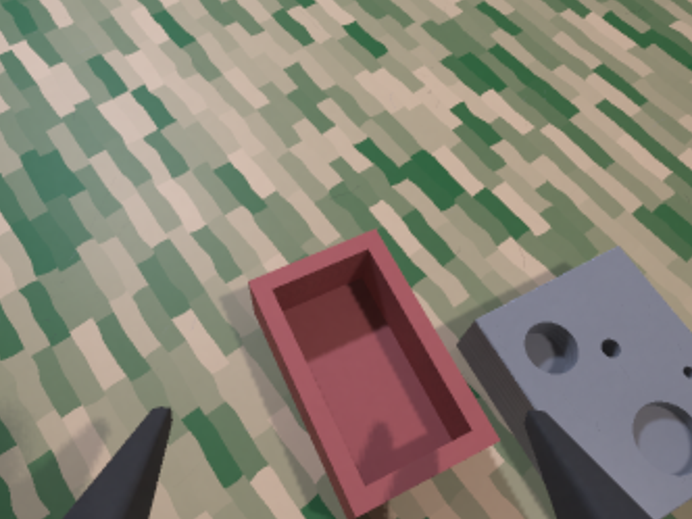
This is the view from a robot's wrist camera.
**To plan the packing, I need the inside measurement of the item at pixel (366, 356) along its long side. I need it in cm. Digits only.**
7.5

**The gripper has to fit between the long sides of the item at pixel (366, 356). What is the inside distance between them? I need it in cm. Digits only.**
4.0

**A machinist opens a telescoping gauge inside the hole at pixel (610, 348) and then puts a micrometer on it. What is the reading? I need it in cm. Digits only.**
0.7

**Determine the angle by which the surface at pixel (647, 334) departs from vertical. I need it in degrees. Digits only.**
90

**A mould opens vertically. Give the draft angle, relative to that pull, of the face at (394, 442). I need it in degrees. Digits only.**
90

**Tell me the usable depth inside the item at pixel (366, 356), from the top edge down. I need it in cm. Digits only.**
2.7

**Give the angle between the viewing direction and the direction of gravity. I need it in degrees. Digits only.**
26

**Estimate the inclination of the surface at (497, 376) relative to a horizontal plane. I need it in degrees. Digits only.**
90

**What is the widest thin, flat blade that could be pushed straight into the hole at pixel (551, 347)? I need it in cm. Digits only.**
2.0

